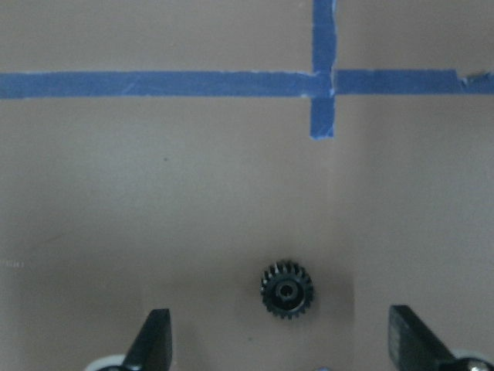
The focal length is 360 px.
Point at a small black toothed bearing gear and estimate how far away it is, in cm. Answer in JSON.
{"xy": [287, 289], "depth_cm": 14.9}
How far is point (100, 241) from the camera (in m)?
0.151
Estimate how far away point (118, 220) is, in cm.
15.0
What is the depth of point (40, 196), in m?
0.149
